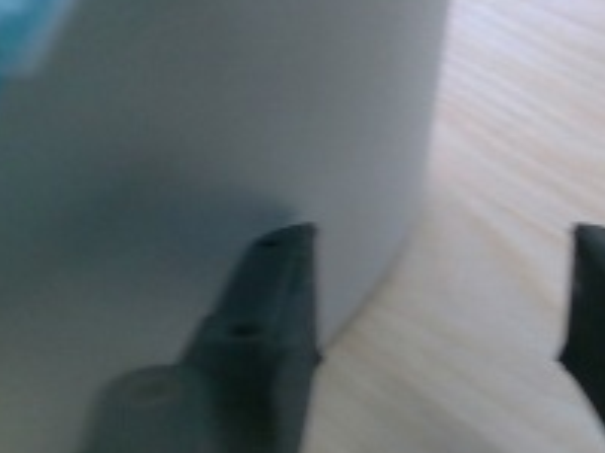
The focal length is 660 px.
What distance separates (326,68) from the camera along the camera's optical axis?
9.7 centimetres

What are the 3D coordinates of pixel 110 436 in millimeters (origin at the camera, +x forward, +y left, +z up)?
(61, 17, -19)

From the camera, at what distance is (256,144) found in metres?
0.091

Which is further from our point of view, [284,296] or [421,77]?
[421,77]

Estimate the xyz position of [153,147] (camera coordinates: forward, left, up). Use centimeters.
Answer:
(9.8, 2.1, 1.1)

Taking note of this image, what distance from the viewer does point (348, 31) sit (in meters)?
0.093

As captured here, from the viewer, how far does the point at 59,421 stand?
0.309ft

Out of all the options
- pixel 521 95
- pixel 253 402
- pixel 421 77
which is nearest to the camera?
pixel 253 402

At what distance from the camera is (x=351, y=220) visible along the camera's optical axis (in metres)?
0.134

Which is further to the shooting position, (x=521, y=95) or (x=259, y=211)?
(x=521, y=95)

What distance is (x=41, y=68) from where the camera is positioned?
0.269ft

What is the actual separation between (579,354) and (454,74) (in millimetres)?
133

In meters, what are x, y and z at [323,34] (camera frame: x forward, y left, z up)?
(0.092, -0.003, 0.026)

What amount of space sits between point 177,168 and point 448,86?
136 millimetres

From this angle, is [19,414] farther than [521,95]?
No

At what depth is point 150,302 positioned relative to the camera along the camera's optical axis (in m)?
0.093

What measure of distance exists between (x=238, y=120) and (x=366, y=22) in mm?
24

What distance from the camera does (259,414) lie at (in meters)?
0.072

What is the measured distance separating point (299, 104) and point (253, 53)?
12mm

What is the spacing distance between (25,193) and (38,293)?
0.017 metres

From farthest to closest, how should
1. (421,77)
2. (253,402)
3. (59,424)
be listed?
1. (421,77)
2. (59,424)
3. (253,402)

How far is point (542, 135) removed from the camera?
0.193m

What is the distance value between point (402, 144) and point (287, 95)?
0.060 metres
